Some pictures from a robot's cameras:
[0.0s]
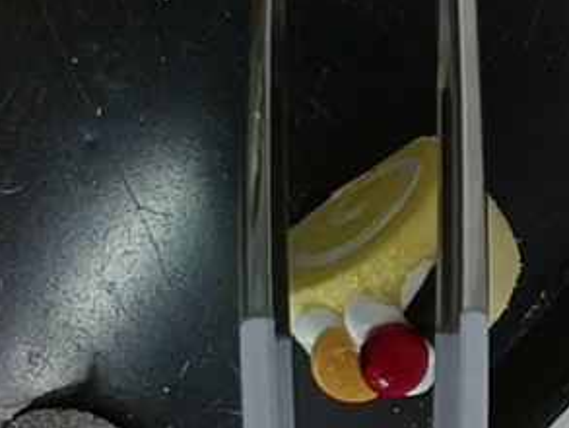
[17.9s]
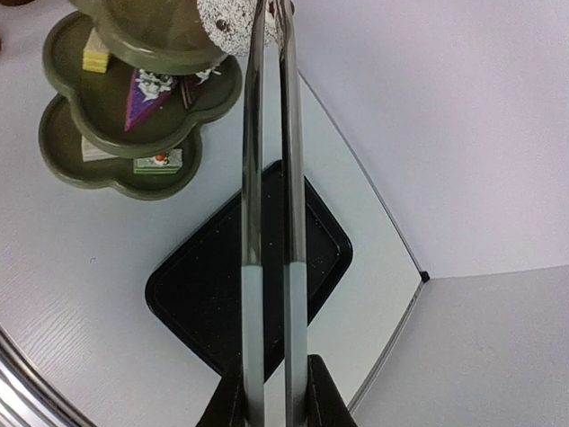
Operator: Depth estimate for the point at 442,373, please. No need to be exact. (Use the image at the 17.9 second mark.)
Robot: 52cm
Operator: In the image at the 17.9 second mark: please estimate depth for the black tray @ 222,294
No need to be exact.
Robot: 45cm
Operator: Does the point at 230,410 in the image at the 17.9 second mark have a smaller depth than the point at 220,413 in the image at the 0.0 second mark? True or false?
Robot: true
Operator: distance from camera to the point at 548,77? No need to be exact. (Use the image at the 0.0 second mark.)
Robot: 17cm
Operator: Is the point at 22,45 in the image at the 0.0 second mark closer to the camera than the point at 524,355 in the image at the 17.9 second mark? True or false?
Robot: true
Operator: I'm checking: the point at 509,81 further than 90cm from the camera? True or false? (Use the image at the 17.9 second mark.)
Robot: false
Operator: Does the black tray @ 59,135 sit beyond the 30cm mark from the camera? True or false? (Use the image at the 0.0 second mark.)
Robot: false
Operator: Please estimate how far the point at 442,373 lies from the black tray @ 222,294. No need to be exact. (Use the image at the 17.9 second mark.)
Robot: 48cm
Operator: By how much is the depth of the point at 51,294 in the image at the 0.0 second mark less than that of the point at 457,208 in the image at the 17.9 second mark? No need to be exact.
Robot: 43cm
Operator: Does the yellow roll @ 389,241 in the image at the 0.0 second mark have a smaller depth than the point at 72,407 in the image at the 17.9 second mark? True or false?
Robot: true
